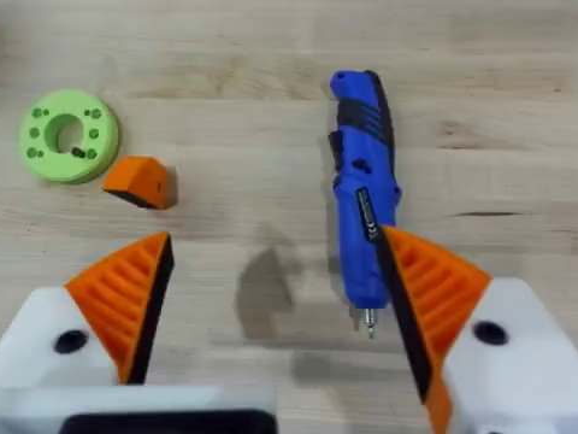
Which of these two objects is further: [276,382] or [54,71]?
[54,71]

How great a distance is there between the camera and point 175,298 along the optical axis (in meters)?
0.392

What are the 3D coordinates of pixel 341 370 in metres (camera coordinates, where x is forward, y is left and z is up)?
(0.381, -0.044, -0.131)

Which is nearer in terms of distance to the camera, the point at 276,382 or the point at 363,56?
the point at 276,382

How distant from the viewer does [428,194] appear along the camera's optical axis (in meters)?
0.400

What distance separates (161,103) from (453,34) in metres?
0.284

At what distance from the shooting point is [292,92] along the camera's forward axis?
0.416 meters

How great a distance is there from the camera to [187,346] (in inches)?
15.22

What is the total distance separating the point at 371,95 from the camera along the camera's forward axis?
376 mm

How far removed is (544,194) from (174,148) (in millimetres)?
336

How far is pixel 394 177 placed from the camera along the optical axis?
373 mm

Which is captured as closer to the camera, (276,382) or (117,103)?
(276,382)

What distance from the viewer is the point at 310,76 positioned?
41.7 cm

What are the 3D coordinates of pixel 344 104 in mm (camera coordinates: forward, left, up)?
(381, -48, 97)

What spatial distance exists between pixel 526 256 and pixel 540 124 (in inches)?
4.71

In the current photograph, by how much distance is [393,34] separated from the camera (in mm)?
421

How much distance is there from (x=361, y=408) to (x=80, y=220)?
0.303 metres

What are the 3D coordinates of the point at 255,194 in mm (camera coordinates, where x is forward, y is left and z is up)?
(403, 31, 21)

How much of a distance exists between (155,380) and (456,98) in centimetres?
37.2

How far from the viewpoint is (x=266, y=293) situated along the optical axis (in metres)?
0.391

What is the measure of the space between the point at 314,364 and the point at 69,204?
269mm
